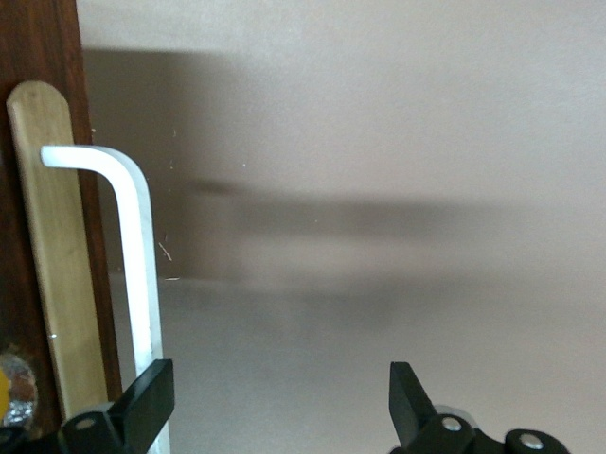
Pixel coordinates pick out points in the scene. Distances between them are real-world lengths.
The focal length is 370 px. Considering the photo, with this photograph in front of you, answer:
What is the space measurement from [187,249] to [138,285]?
0.549 ft

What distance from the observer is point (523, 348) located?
0.321 metres

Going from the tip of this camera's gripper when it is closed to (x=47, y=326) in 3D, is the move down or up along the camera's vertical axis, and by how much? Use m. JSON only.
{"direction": "up", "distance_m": 0.024}

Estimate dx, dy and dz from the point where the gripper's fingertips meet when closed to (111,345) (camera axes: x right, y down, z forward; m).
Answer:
(-0.086, -0.005, 0.016)

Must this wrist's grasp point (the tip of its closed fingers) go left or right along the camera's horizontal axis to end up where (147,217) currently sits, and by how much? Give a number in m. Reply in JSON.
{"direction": "left", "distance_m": 0.050}

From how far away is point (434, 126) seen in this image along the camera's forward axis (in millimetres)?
273

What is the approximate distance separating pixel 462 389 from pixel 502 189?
0.184 meters

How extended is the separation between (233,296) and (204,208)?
7.9 cm

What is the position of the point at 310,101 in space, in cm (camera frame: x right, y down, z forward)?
(0.3, -9.5, 26.9)

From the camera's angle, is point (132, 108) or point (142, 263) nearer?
point (142, 263)

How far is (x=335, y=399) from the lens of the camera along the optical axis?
13.37 inches

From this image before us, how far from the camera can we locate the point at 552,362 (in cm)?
32.4

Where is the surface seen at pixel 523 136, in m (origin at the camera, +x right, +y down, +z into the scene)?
(0.163, -0.071, 0.273)

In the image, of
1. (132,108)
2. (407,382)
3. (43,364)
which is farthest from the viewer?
(132,108)

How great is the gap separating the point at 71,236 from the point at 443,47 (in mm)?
258

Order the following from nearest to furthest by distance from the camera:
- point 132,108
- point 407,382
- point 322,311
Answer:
point 407,382, point 132,108, point 322,311

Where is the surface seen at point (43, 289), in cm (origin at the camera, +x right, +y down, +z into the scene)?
(-10.4, 2.3, 14.3)

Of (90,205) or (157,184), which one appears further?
(157,184)

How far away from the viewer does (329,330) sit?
320mm

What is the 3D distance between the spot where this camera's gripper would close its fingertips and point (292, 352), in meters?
0.169

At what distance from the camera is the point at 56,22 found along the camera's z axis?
0.500 feet

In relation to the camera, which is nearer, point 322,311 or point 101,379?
point 101,379

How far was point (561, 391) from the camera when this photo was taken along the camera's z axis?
33.1 cm

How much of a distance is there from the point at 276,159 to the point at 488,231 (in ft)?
0.585

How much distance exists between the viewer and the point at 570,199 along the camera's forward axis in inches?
11.20

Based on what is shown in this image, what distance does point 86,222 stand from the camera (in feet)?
0.548

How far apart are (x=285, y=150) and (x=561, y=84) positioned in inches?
8.10
